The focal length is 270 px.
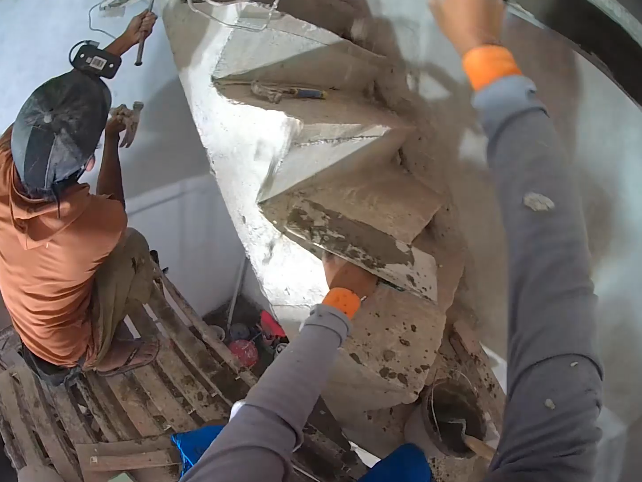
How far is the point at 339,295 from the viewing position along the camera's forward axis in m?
0.435

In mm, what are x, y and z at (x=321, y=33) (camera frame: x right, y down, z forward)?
(9, -553, 576)

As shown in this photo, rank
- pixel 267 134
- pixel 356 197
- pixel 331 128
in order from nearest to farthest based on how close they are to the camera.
pixel 267 134 → pixel 331 128 → pixel 356 197

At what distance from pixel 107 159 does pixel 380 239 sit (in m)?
0.787

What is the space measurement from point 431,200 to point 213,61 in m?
0.886

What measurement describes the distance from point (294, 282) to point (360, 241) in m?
0.187

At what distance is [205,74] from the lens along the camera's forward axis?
19.29 inches

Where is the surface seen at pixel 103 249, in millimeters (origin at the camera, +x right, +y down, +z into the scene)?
(-452, 17, 434)

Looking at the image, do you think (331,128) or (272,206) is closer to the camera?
(331,128)

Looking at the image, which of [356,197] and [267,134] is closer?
[267,134]

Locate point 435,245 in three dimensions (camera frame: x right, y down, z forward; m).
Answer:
(0.495, 0.017, 1.102)

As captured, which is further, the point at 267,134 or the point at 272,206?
the point at 272,206

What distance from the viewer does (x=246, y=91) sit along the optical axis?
555mm

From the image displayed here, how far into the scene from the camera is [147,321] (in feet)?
2.691

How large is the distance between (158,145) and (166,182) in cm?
26.8

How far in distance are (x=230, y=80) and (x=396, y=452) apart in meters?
1.048

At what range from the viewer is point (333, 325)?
0.402 metres

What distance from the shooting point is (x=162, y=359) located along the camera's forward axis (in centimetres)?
74.2

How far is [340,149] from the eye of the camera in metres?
0.628

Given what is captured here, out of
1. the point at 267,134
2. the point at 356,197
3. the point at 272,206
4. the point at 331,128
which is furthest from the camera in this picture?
the point at 356,197

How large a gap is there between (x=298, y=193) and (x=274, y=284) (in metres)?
0.225

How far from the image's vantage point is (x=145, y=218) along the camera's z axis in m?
1.614

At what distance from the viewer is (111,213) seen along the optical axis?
0.432 meters
